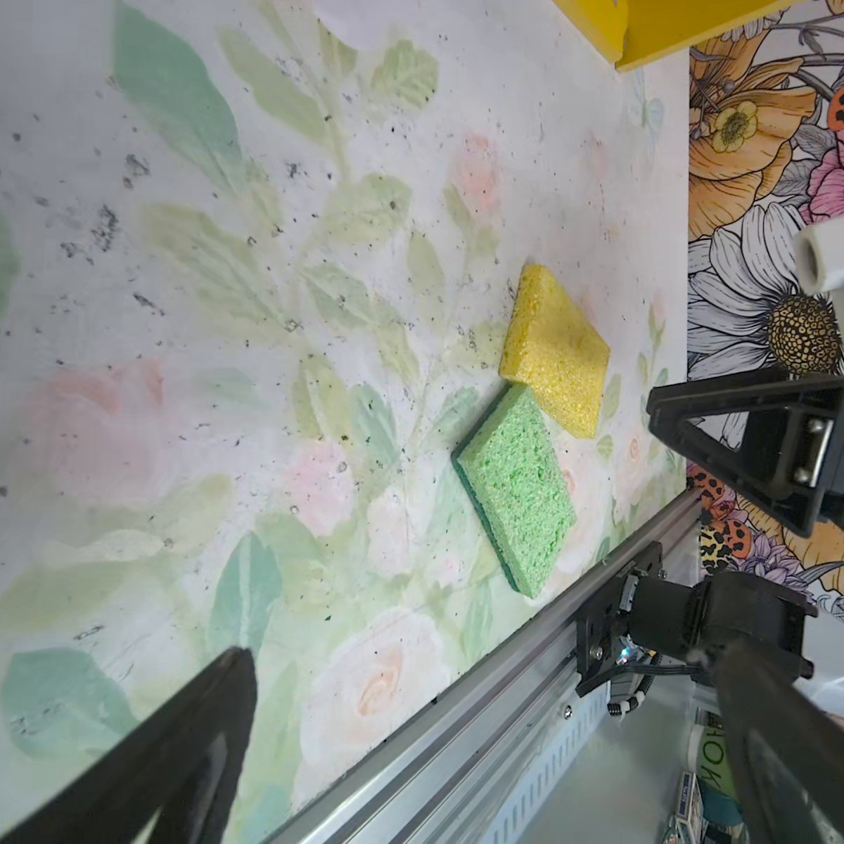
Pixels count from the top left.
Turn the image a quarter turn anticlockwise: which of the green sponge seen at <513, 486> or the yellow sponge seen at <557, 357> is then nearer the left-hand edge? The yellow sponge
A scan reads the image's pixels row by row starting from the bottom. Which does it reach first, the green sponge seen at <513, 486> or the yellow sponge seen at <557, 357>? The green sponge
